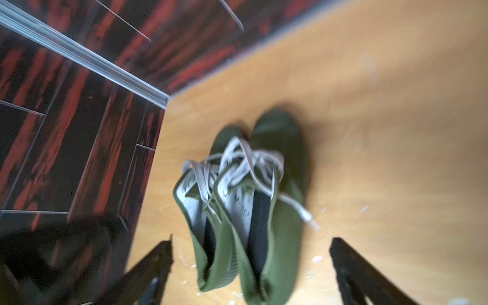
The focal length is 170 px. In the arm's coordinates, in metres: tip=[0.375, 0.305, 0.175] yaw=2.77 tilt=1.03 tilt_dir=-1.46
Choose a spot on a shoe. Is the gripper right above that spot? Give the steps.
Shoe: at (211, 232)
Going straight down, the gripper lands at: (325, 238)
Gap right in the picture ≈ -0.157 m
Gap up in the picture ≈ 0.004 m
Picture right, in the arm's axes = (cos(yaw), sin(yaw)) = (cos(2.77), sin(2.77)) = (-0.932, 0.363)
Picture up, in the arm's axes = (-sin(yaw), cos(yaw)) = (-0.363, -0.932)
Move = gap right · picture right + gap up · picture up = -0.157 · (-0.932, 0.363) + 0.004 · (-0.363, -0.932) = (0.145, -0.061) m
New position = tip + move = (0.375, 0.305) + (0.145, -0.061) = (0.520, 0.244) m
Distance to move = √(0.145² + (-0.061)²) = 0.157 m
Lined up (within 0.02 m)? 0.157 ≥ 0.02, so no
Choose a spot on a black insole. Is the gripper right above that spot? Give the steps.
Black insole: at (256, 250)
Going straight down, the gripper lands at: (325, 238)
Gap right in the picture ≈ -0.074 m
Gap up in the picture ≈ -0.014 m
Picture right, in the arm's axes = (cos(yaw), sin(yaw)) = (cos(2.77), sin(2.77)) = (-0.932, 0.363)
Picture up, in the arm's axes = (-sin(yaw), cos(yaw)) = (-0.363, -0.932)
Move = gap right · picture right + gap up · picture up = -0.074 · (-0.932, 0.363) + (-0.014) · (-0.363, -0.932) = (0.074, -0.014) m
New position = tip + move = (0.375, 0.305) + (0.074, -0.014) = (0.449, 0.291) m
Distance to move = √(0.074² + (-0.014)²) = 0.075 m
Lined up (within 0.02 m)? 0.075 ≥ 0.02, so no
